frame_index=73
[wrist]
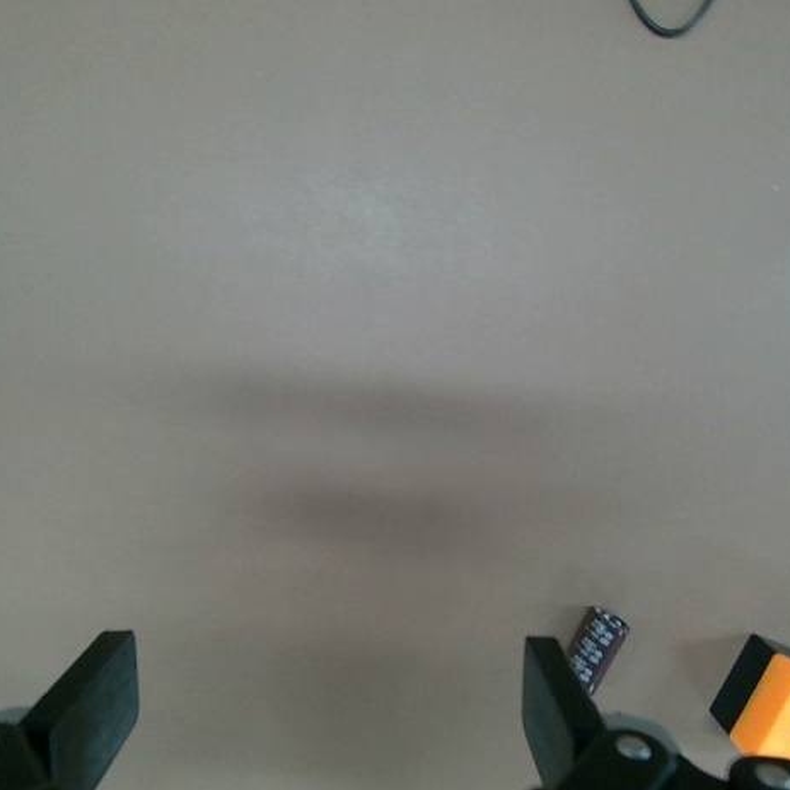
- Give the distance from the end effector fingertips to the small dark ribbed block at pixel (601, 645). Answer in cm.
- Roughly 39.2 centimetres.
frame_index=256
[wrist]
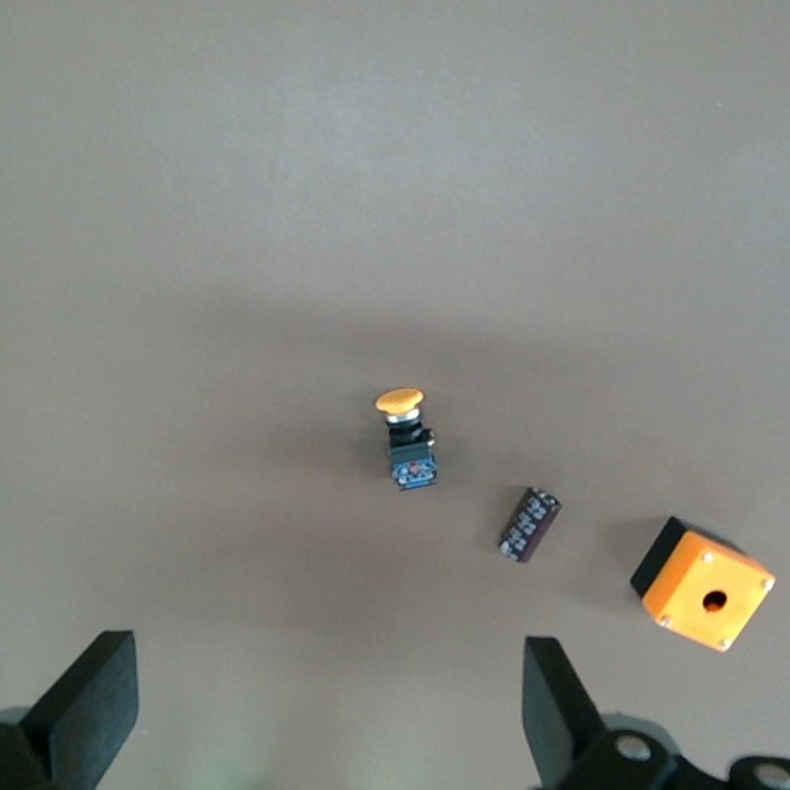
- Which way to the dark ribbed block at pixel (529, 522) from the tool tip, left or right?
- Right, as far as I can tell.
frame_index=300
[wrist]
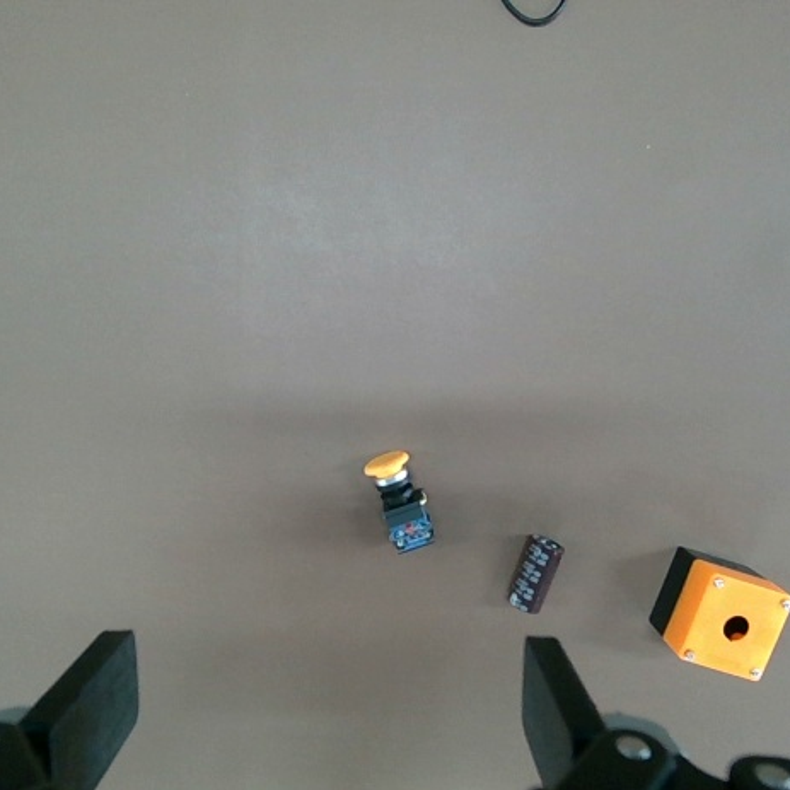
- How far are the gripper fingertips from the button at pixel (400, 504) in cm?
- Looks like 38.6 centimetres.
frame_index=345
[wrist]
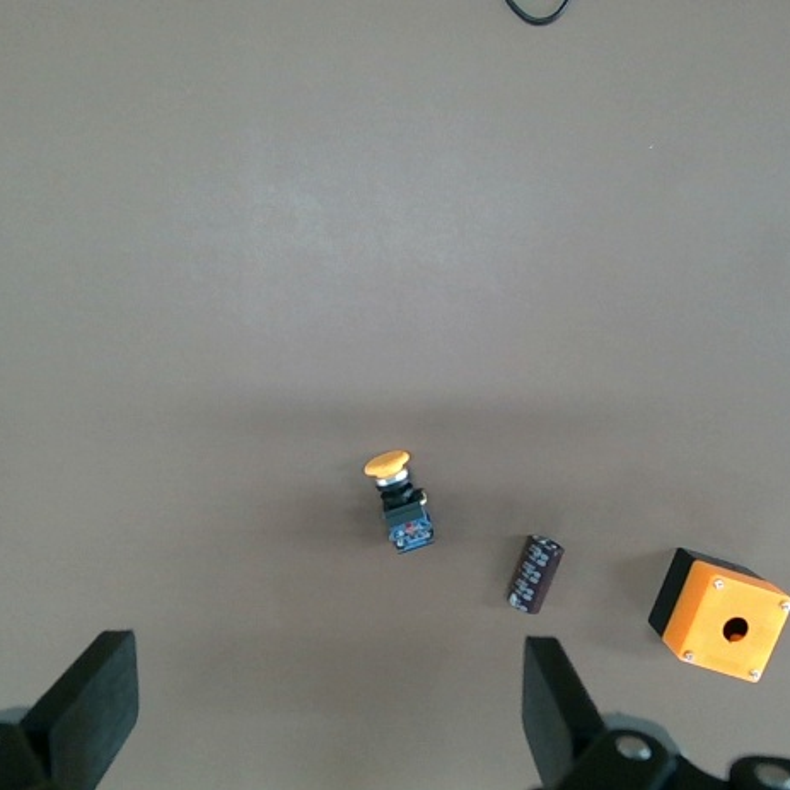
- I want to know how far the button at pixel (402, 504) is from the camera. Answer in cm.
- Close to 54.5 centimetres.
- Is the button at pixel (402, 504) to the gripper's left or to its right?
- right
